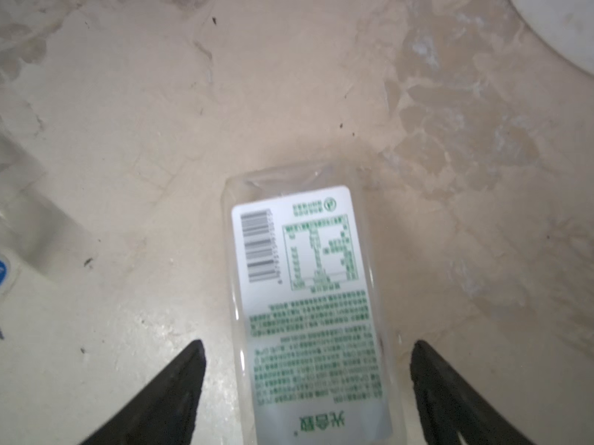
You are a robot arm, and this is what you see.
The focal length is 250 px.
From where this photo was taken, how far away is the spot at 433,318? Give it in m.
0.134 meters

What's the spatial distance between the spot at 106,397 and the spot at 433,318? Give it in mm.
187 millimeters

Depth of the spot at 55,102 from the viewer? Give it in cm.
17.6 centimeters

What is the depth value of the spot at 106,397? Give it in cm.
14.8 centimeters

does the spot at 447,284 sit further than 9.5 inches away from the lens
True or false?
false

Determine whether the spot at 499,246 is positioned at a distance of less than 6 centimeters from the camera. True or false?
false

